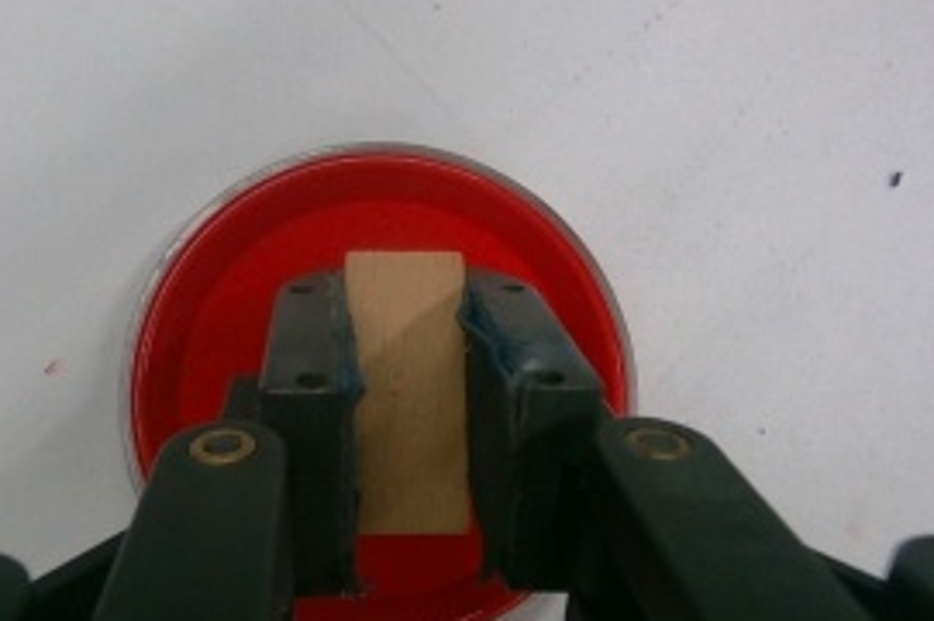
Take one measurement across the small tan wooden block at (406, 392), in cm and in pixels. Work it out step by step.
Real size ≈ 3.9 cm
Opposite edges: (404, 252), (408, 532)
Size in pixels = √((408 - 404)² + (532 - 252)²) = 280 px
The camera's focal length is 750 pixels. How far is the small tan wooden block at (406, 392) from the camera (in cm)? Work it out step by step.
Distance from the camera = focal length · real size / size in pixels = 750 · 3.9 / 280 = 10.4 cm
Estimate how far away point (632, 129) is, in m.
0.132
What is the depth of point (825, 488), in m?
0.128
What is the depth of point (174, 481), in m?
0.072
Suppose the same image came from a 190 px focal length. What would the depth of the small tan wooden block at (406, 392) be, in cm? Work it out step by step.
Distance from the camera = focal length · real size / size in pixels = 190 · 3.9 / 280 = 2.6 cm
